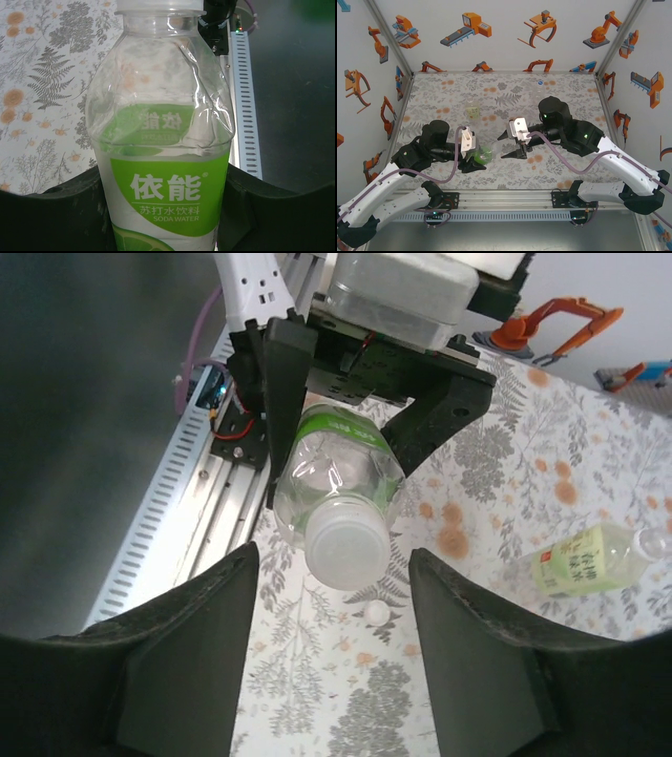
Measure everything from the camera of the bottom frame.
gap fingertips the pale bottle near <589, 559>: 0.360 m.
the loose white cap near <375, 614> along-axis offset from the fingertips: 0.136 m.
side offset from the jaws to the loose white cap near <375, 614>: 0.046 m right.
